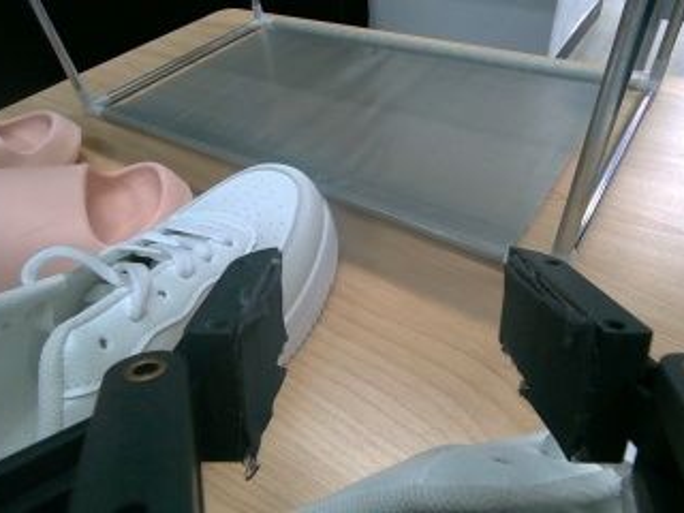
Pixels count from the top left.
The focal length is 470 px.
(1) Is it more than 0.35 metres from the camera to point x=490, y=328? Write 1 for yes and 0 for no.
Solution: 0
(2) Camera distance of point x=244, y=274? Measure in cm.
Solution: 9.4 centimetres.
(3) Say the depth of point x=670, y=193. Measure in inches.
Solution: About 12.0 inches from the camera.
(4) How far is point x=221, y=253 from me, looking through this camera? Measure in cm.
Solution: 20.6 centimetres, roughly.
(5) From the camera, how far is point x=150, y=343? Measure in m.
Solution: 0.161 metres.
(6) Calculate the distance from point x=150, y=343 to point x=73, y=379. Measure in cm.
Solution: roughly 2.7 centimetres
